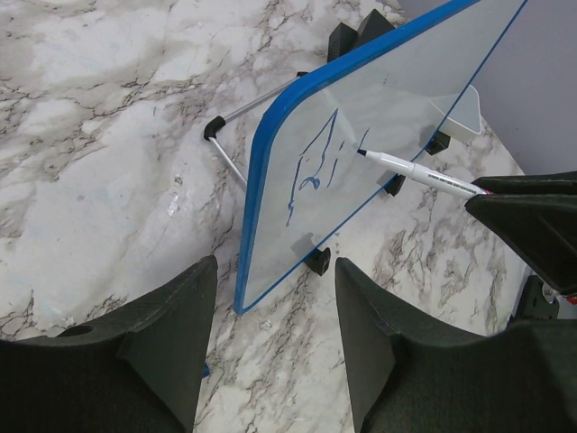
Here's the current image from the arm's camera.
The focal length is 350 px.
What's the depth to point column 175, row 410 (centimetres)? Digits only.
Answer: 9.4
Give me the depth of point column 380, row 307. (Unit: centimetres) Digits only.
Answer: 9.1
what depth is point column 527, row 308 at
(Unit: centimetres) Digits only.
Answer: 48.8
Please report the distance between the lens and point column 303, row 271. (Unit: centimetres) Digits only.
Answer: 33.8
